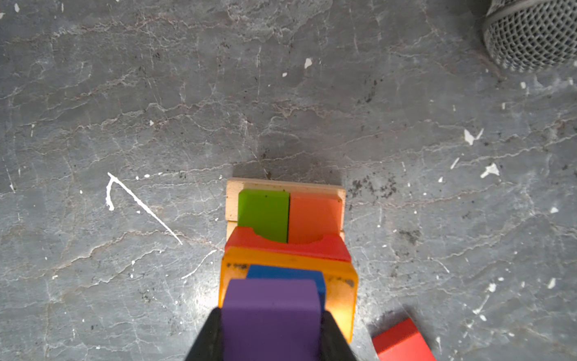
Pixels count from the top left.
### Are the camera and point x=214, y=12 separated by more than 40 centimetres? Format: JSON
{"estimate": false}

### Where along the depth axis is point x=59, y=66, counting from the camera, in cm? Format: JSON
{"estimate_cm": 17.7}

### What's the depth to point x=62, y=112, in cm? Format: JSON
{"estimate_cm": 18.2}

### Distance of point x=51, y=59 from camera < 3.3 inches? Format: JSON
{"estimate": false}

